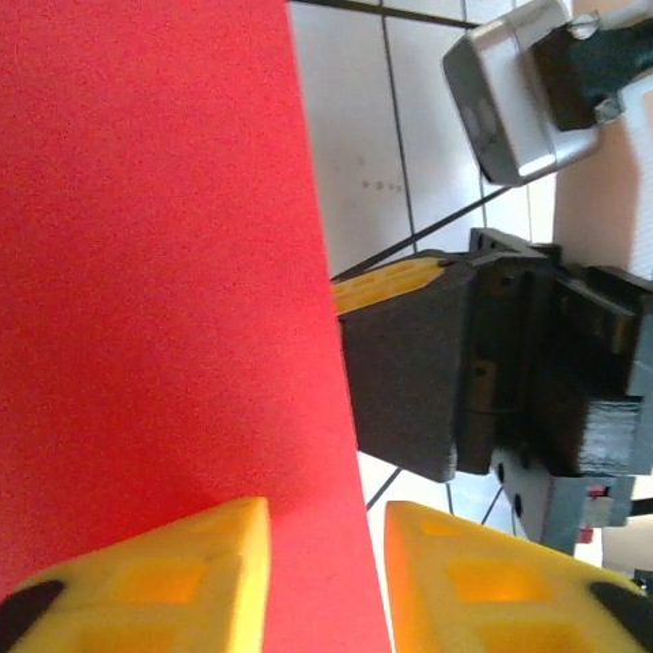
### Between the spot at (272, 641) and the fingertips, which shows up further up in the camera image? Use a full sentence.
In the camera image, the fingertips appear further up.

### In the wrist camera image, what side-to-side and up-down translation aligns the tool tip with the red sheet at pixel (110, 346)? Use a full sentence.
The planar move that aligns the end effector with the red sheet is 3.1 centimetres left and 3.6 centimetres up.

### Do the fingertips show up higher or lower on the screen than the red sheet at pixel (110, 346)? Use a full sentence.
In the image, the fingertips appear lower than the red sheet at pixel (110, 346).

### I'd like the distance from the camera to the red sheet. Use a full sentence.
The distance between the lens and the red sheet is 7.8 centimetres.

